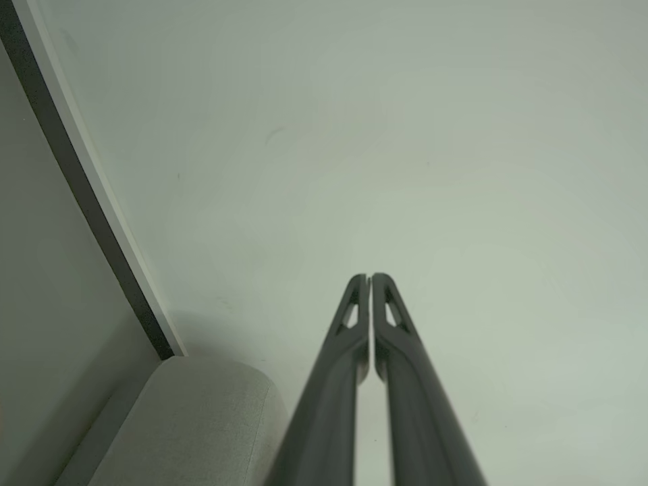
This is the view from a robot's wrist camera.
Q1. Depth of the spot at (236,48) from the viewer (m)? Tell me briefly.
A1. 0.474m or so.

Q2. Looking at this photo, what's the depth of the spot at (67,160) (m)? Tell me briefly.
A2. Maybe 0.590m.

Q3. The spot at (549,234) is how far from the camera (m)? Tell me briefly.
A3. It's about 0.570m away.

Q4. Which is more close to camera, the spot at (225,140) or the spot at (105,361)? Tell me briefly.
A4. The spot at (225,140) is closer.

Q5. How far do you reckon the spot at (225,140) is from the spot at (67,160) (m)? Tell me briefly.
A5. Close to 0.277m.

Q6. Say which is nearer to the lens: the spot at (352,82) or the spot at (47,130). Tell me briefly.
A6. The spot at (352,82) is closest.

